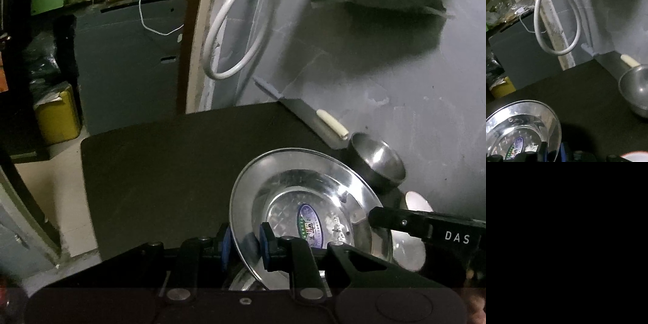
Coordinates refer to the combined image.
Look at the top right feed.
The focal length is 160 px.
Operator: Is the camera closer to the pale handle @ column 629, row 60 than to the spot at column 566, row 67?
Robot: yes
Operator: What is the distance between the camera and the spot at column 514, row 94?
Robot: roughly 43.7 centimeters
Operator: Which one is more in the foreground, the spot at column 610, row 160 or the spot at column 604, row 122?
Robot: the spot at column 610, row 160
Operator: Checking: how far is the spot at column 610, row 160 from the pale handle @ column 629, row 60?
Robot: roughly 33.5 centimeters
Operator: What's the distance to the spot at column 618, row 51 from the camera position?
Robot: roughly 44.9 centimeters
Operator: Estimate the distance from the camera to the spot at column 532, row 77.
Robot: roughly 113.8 centimeters
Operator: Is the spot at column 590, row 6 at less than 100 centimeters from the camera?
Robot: yes
